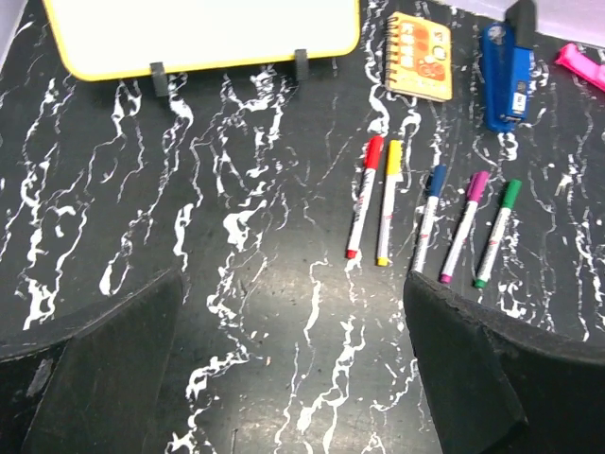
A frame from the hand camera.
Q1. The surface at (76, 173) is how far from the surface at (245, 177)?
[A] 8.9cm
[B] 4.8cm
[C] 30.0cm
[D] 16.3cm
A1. D

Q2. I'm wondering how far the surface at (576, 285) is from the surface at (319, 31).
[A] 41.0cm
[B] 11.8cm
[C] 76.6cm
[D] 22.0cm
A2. A

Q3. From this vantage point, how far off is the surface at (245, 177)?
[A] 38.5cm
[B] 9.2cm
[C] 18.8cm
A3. A

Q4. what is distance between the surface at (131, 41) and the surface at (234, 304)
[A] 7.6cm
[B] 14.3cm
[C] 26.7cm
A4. C

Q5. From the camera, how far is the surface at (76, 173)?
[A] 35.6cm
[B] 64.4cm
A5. A

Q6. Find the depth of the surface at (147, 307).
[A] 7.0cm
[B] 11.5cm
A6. B

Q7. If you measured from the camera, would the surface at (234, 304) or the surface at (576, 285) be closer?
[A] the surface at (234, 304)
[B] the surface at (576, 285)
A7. A

